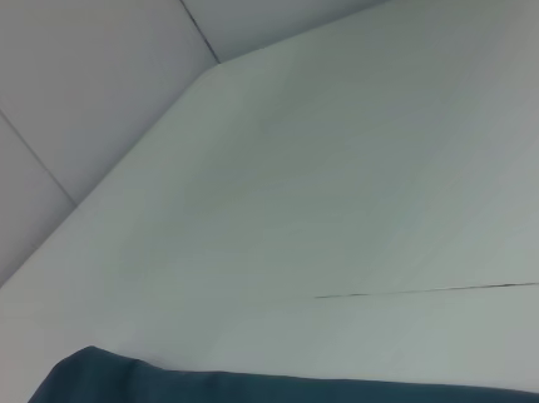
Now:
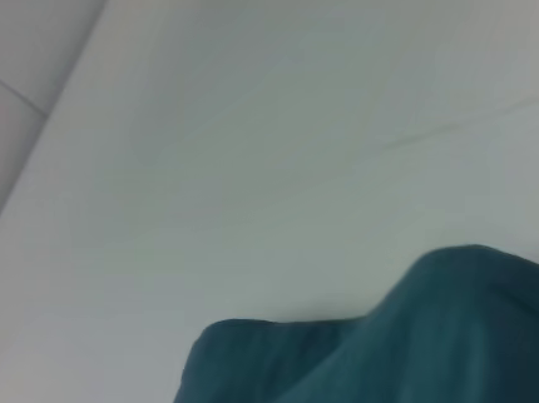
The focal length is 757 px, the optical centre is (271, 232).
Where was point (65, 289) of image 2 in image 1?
[52, 348]
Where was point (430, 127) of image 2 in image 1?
[349, 289]
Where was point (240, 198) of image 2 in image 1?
[206, 307]
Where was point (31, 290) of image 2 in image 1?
[23, 343]
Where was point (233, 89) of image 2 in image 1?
[226, 224]
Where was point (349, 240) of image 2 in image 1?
[272, 356]
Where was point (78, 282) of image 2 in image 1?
[64, 344]
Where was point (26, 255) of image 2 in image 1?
[27, 314]
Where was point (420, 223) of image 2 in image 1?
[321, 354]
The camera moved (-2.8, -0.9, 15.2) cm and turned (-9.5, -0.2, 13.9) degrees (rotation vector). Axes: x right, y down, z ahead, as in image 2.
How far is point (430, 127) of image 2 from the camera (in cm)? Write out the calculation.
Same point in image 1: (349, 289)
Lens distortion: small
Corrected for the turn = (349, 289) rotated by (9.5, 0.2, -13.9) degrees = (348, 144)
Disparity in x = 348 - 430 = -82 px
Pixels from centre = 348 - 271 = 77 px
Depth = (focal length * move right - pixels from centre * move ahead) / disparity = (757 * (-2.8) - 77 * 15.2) / (-82) = (-2119.6 - 1170.4) / (-82) = -3290 / (-82) = 40.1 cm
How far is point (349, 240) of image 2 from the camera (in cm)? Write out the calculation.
Same point in image 1: (272, 356)
Lens distortion: small
Corrected for the turn = (272, 356) rotated by (9.5, 0.2, -13.9) degrees = (289, 226)
Disparity in x = 289 - 349 = -60 px
Pixels from centre = 289 - 271 = 18 px
Depth = (focal length * move right - pixels from centre * move ahead) / disparity = (757 * (-2.8) - 18 * 15.2) / (-60) = (-2119.6 - 273.6) / (-60) = -2393.2 / (-60) = 39.9 cm
